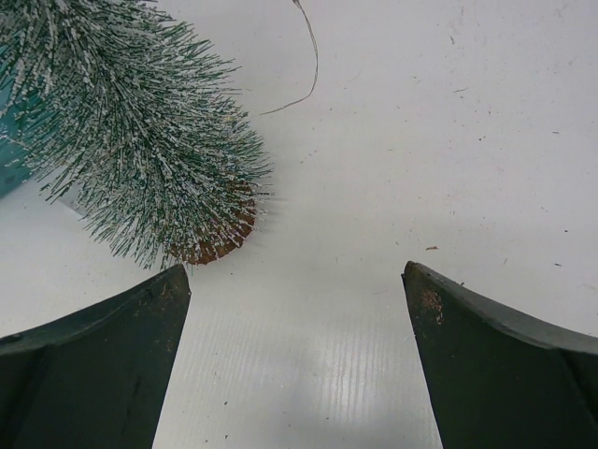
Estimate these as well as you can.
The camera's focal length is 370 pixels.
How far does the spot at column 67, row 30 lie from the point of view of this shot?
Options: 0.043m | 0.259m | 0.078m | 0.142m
0.142m
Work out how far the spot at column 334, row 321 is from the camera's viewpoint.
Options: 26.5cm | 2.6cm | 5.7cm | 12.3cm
26.5cm
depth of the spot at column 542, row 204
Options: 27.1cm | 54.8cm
27.1cm
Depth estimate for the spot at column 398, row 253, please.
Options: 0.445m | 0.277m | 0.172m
0.277m
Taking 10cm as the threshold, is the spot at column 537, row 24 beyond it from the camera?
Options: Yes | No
Yes
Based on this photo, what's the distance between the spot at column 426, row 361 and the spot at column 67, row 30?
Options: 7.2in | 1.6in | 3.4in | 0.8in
7.2in
